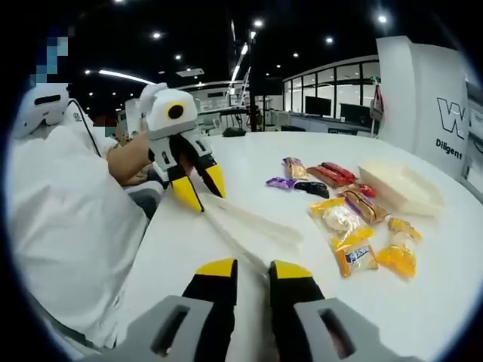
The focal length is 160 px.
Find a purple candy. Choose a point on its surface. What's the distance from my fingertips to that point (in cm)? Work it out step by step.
Where the fingertips would meet: pixel (263, 254), depth ≈ 12.8 cm
Purple candy: pixel (279, 182), depth ≈ 23.4 cm
Forward = object depth − fingertip depth = 23.4 − 12.8 = 10.6 cm
Right of the fingertips ≈ 3.2 cm
Down from the fingertips ≈ -6.5 cm
Straight-line distance = √(forward² + right² + down²) = √(10.6² + 3.2² + (-6.5)²) = 12.8 cm
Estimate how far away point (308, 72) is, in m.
3.617
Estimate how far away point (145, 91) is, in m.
0.154
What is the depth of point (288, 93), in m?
4.815
